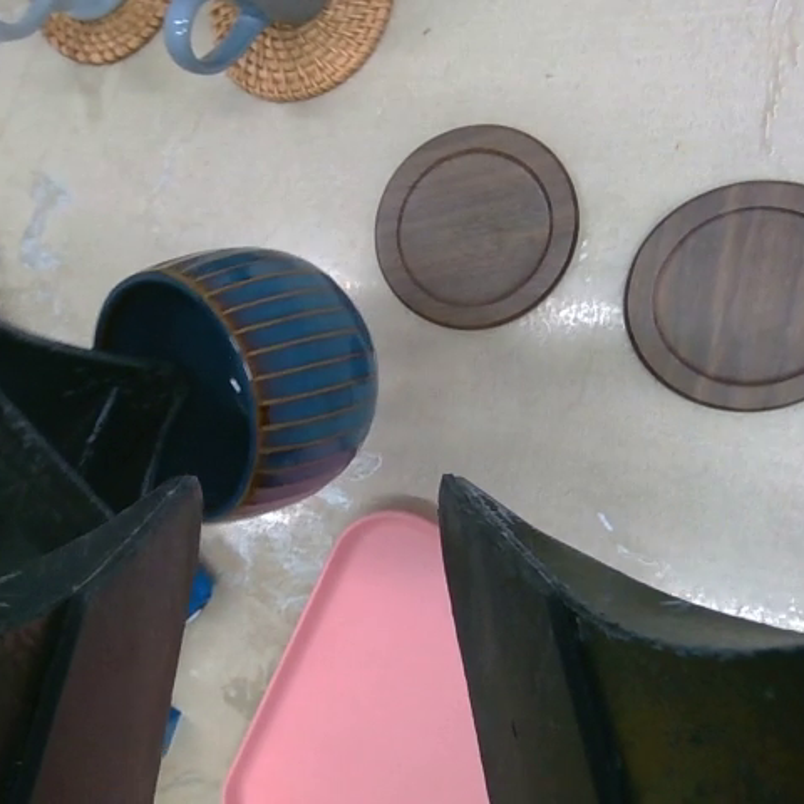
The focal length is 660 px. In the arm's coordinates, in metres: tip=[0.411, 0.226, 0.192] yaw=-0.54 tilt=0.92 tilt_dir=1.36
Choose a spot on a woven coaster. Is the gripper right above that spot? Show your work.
Woven coaster: at (293, 62)
Spot straight below the gripper: (465, 442)
Gap right in the image: about -0.080 m
Gap up in the image: about 0.184 m
Image right, in the arm's axes = (cos(yaw), sin(yaw)) = (cos(-0.54), sin(-0.54)) = (0.858, -0.514)
Image up, in the arm's axes = (-sin(yaw), cos(yaw)) = (0.514, 0.858)
Move = gap right * image right + gap up * image up = -0.080 * (0.858, -0.514) + 0.184 * (0.514, 0.858) = (0.026, 0.199) m
New position = tip + move = (0.411, 0.226) + (0.026, 0.199) = (0.437, 0.425) m
Distance to move = sqrt(0.026^2 + 0.199^2) = 0.201 m
Lined up (within 0.02 m)? 0.201 >= 0.02, so no
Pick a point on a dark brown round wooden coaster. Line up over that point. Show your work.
Dark brown round wooden coaster: at (479, 208)
Spot straight below the gripper: (465, 442)
Gap right in the image: about 0.008 m
Gap up in the image: about 0.105 m
Image right, in the arm's axes = (cos(yaw), sin(yaw)) = (cos(-0.54), sin(-0.54)) = (0.858, -0.514)
Image up, in the arm's axes = (-sin(yaw), cos(yaw)) = (0.514, 0.858)
Move = gap right * image right + gap up * image up = 0.008 * (0.858, -0.514) + 0.105 * (0.514, 0.858) = (0.061, 0.086) m
New position = tip + move = (0.411, 0.226) + (0.061, 0.086) = (0.472, 0.312) m
Distance to move = sqrt(0.061^2 + 0.086^2) = 0.105 m
Lined up to begin with (within 0.02 m)? 0.105 >= 0.02, so no
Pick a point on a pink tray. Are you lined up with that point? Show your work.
Pink tray: at (364, 721)
Spot straight below the gripper: (465, 442)
Gap right in the image: about -0.051 m
Gap up in the image: about -0.146 m
Image right, in the arm's axes = (cos(yaw), sin(yaw)) = (cos(-0.54), sin(-0.54)) = (0.858, -0.514)
Image up, in the arm's axes = (-sin(yaw), cos(yaw)) = (0.514, 0.858)
Move = gap right * image right + gap up * image up = -0.051 * (0.858, -0.514) + (-0.146) * (0.514, 0.858) = (-0.119, -0.099) m
New position = tip + move = (0.411, 0.226) + (-0.119, -0.099) = (0.292, 0.127) m
Distance to move = sqrt((-0.119)^2 + (-0.099)^2) = 0.155 m
Lined up (within 0.02 m)? 0.155 >= 0.02, so no
